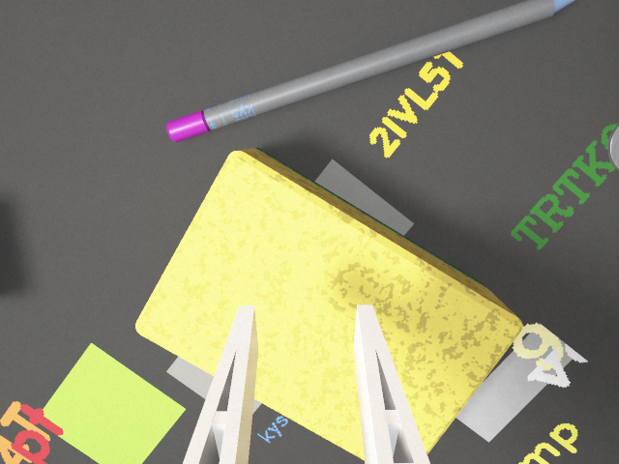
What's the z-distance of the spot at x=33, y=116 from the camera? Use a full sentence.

The z-distance from the camera to the spot at x=33, y=116 is 16 centimetres.

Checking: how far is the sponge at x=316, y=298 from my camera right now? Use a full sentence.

The photo places the sponge at x=316, y=298 at a depth of 13 centimetres.

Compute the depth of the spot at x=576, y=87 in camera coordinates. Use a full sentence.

The scene depth at the spot at x=576, y=87 is 15 centimetres.

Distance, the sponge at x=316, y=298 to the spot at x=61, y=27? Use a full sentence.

A straight line from the sponge at x=316, y=298 to the spot at x=61, y=27 would be 13 centimetres long.

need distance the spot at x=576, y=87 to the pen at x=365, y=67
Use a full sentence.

The real-world distance between the spot at x=576, y=87 and the pen at x=365, y=67 is approximately 7 centimetres.

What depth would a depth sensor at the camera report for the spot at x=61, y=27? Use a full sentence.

The scene depth at the spot at x=61, y=27 is 16 centimetres.

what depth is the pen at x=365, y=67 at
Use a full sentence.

From the lens, the pen at x=365, y=67 is about 15 centimetres away.

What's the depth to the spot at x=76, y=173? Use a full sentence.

The spot at x=76, y=173 lies at roughly 17 centimetres from the camera.

